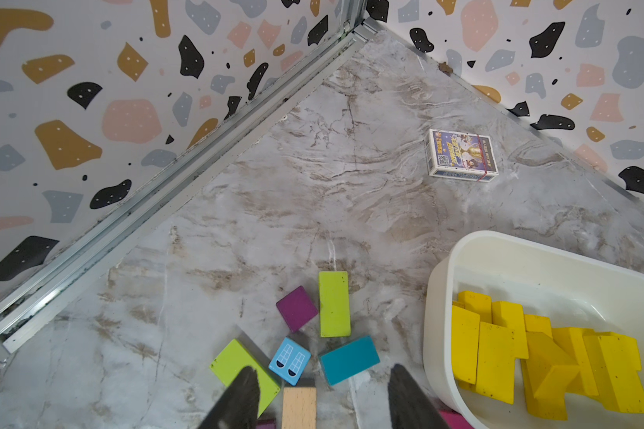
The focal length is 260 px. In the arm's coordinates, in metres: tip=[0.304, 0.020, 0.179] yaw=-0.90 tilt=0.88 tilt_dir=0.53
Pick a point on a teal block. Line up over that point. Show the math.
Teal block: pixel (351, 359)
Spot straight below the gripper: (297, 361)
Offset right in the image ≈ 0.047 m
Offset up in the image ≈ 0.001 m
Image right, in the arm's axes = (cos(yaw), sin(yaw)) = (cos(-0.90), sin(-0.90)) = (0.622, -0.783)
Image up, in the arm's axes = (-sin(yaw), cos(yaw)) = (0.783, 0.622)
Move = offset right × image right + offset up × image up = 0.047 × (0.622, -0.783) + 0.001 × (0.783, 0.622) = (0.030, -0.036) m
New position = tip + move = (0.304, 0.020) + (0.030, -0.036) = (0.334, -0.016) m
Length of the move = √(0.030² + (-0.036)²) = 0.047 m
Lined up to begin with (within 0.02 m)? 0.047 ≥ 0.02, so no
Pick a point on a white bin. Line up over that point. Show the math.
White bin: pixel (583, 291)
Spot straight below the gripper: (297, 361)
Offset right in the image ≈ 0.310 m
Offset up in the image ≈ 0.063 m
Image right, in the arm's axes = (cos(yaw), sin(yaw)) = (cos(-0.90), sin(-0.90)) = (0.622, -0.783)
Image up, in the arm's axes = (-sin(yaw), cos(yaw)) = (0.783, 0.622)
Move = offset right × image right + offset up × image up = 0.310 × (0.622, -0.783) + 0.063 × (0.783, 0.622) = (0.242, -0.204) m
New position = tip + move = (0.304, 0.020) + (0.242, -0.204) = (0.546, -0.184) m
Length of the move = √(0.242² + (-0.204)²) = 0.317 m
Lined up to begin with (within 0.02 m)? 0.317 ≥ 0.02, so no
